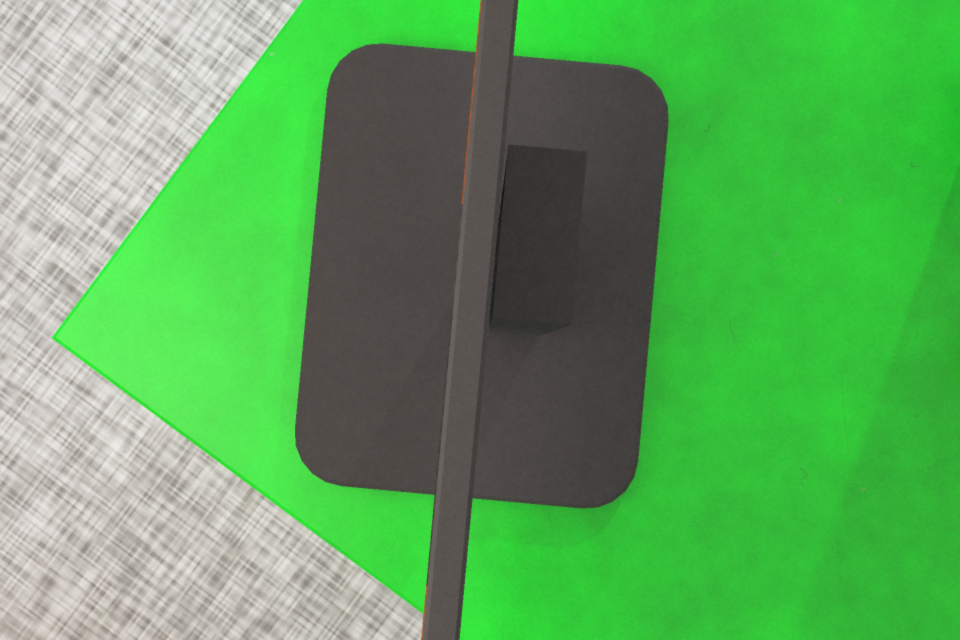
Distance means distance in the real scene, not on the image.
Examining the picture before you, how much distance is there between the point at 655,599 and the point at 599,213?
19.4cm

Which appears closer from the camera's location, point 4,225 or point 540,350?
point 540,350

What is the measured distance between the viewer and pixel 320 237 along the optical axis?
750 millimetres

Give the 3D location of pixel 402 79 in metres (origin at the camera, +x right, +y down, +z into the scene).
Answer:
(-0.038, -0.119, 0.752)

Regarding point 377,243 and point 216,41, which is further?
point 216,41

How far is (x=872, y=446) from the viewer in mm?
757

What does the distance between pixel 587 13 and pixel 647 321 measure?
15.8 centimetres

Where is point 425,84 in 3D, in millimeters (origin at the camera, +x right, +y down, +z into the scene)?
(-27, -116, 751)

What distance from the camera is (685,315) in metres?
0.759

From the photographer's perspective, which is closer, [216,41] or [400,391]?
[400,391]

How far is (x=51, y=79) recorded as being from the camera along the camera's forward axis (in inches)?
54.54

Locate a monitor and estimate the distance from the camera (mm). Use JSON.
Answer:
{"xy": [405, 277], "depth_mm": 749}

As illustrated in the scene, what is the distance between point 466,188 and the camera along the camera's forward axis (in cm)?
33.2

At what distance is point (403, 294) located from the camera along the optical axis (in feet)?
2.457

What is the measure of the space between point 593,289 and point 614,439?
0.244 ft

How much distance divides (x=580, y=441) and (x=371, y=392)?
106 mm

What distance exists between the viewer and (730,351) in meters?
0.758

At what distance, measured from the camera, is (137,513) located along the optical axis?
1.376 metres
